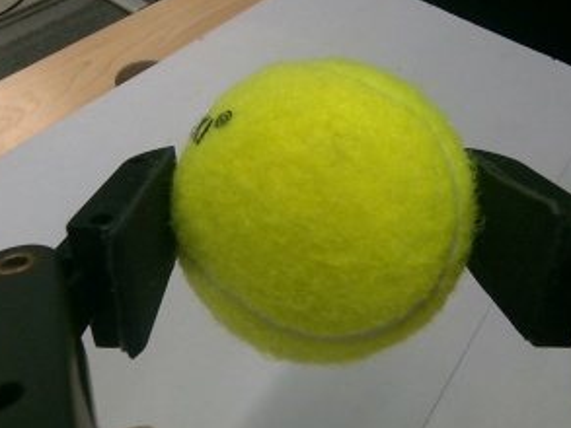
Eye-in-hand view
3D distance between point (303, 286) and the yellow tennis ball seen at (320, 209) = 1.6 cm
line length point (228, 413) to point (10, 41) = 167.8 cm
the yellow tennis ball seen at (320, 209) depth estimate = 8.2 cm
depth order point (10, 41) vs point (324, 294) - farther = point (10, 41)
which farther point (228, 413) vs point (73, 257) = point (228, 413)
sensor-to-point (281, 207) distance = 8.3 cm
